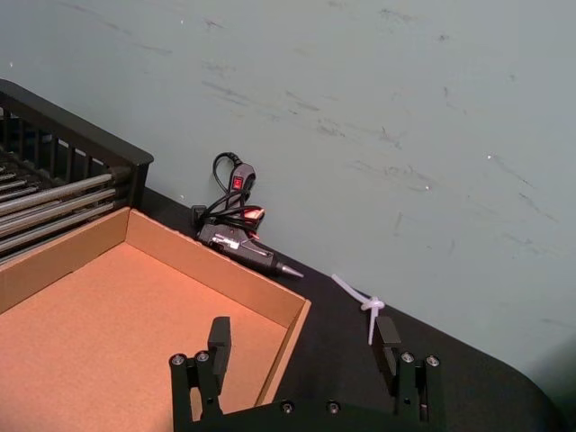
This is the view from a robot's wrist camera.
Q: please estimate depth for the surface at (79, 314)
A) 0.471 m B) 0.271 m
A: B) 0.271 m
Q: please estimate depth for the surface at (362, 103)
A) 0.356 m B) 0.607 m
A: A) 0.356 m
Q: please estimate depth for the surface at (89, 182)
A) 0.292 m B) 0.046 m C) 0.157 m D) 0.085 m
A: A) 0.292 m
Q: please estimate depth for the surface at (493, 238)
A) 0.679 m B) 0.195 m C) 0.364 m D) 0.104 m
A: C) 0.364 m
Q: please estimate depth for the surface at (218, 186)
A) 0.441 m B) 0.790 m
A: A) 0.441 m
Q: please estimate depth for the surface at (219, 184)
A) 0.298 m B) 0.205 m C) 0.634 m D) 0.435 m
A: D) 0.435 m
